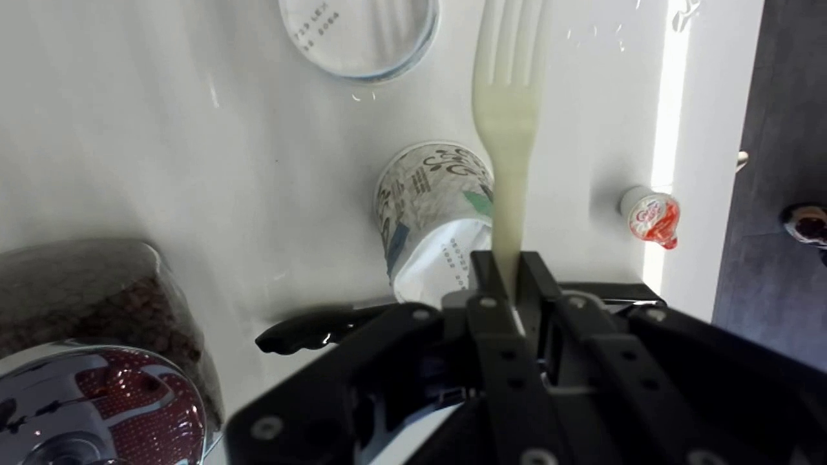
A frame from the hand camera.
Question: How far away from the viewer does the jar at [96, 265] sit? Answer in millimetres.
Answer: 268 millimetres.

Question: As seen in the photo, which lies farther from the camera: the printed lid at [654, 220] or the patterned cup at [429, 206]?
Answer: The printed lid.

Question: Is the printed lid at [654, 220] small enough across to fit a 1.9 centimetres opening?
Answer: No.

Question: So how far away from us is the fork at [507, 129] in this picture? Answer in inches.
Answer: 6.5 inches.

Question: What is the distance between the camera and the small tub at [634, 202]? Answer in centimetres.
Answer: 32.1 centimetres.

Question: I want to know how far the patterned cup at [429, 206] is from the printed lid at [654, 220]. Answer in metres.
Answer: 0.168 metres.

